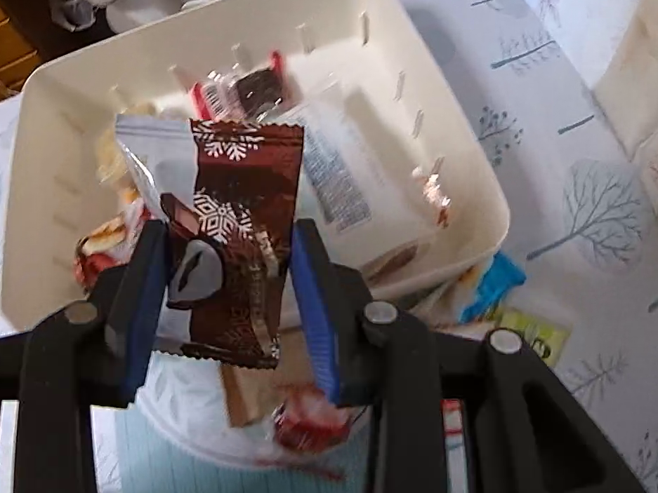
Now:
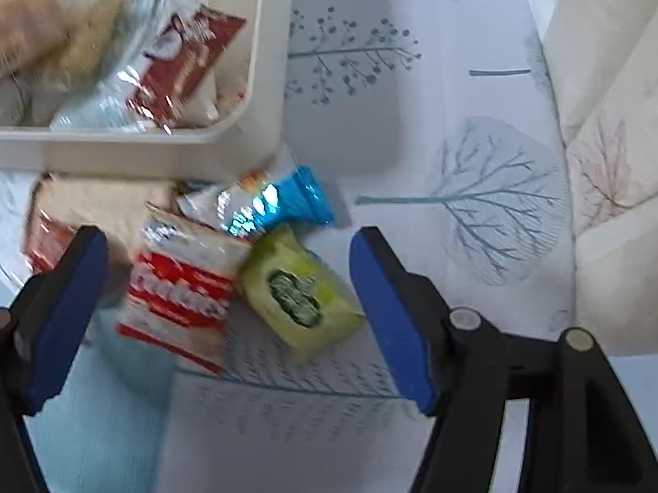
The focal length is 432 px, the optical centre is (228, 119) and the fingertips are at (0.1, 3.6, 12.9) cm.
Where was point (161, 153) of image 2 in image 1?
[424, 284]
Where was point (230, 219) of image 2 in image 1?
[462, 311]
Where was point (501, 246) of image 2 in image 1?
[622, 245]
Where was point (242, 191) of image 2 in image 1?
[463, 286]
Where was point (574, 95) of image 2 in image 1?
[639, 125]
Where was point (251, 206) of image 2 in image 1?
[475, 294]
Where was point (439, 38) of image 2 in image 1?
[527, 111]
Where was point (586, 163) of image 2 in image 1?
out of view
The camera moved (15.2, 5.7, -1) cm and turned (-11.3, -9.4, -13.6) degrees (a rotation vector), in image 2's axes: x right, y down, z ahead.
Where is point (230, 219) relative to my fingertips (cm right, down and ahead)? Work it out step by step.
Match in image 1: (462, 311)
Lens distortion: too large to triangulate
Depth by eye ≈ 22.7 cm
Right of the camera = (x − centre x) × depth ÷ focal length = (230 − 228) × 22.7 ÷ 432 = 0.1 cm
Down from the camera = (y − centre y) × depth ÷ focal length = (219 − 119) × 22.7 ÷ 432 = 5.3 cm
From the fingertips = (right, down, depth) − fingertips = (0.1, 5.3, 22.7) − (0.1, 3.6, 12.9) = (0.0, 1.7, 9.8) cm
Between the fingers? no
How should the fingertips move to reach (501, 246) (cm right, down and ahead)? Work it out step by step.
Match in image 1: (622, 245)
Lens distortion: too large to triangulate
Depth by eye ≈ 19.2 cm
Right of the camera ≈ 14.7 cm
Down from the camera ≈ 6.9 cm
From the fingertips = (right, down, depth) − fingertips = (14.7, 6.9, 19.2) − (0.1, 3.6, 12.9) = (14.6, 3.3, 6.3) cm
Between the fingers? no
